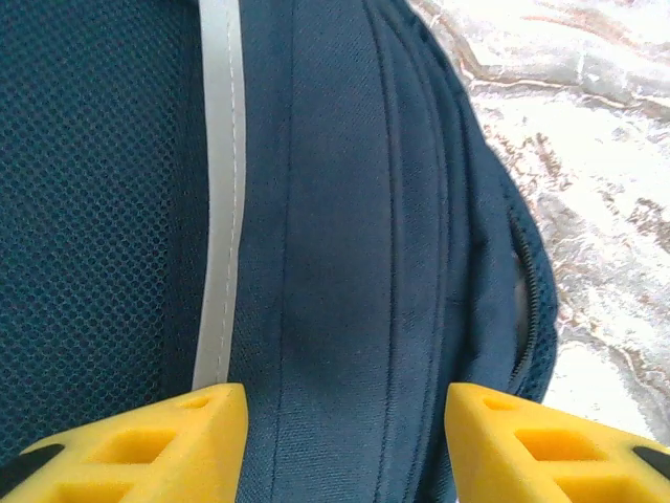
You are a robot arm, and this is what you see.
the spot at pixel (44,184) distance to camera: 9.1 centimeters.
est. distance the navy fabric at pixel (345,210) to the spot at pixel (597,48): 27.6 centimeters.
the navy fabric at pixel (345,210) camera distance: 11.4 centimeters.
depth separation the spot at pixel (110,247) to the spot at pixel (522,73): 16.5 centimeters.
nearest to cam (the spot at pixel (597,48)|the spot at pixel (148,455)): The spot at pixel (148,455).
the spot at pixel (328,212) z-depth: 11.3 centimeters.
